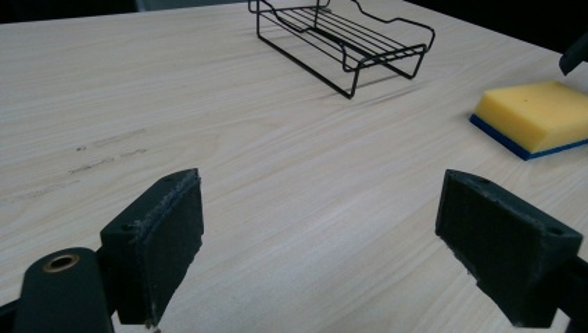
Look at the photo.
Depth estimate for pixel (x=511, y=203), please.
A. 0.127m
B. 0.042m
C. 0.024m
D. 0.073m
D.
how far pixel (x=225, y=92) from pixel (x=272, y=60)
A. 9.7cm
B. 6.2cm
A.
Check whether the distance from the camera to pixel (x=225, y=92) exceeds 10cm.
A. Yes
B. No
A.
